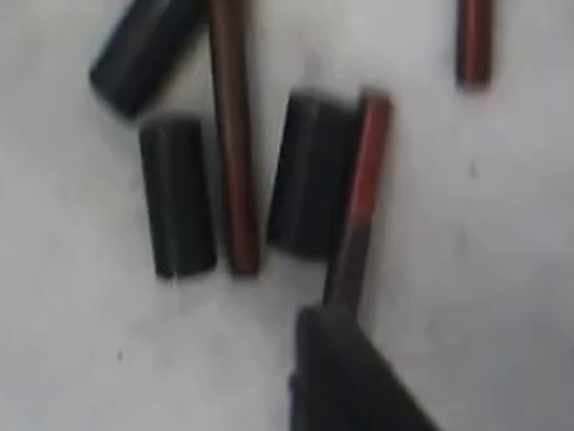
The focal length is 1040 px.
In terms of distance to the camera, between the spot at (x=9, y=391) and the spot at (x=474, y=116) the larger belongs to the spot at (x=9, y=391).
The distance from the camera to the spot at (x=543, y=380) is 0.28 m.
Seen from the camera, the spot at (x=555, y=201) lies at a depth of 0.26 m.
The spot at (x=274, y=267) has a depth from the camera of 0.28 m.
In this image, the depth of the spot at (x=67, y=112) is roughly 0.27 m.
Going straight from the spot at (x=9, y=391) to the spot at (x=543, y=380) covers 0.14 m.
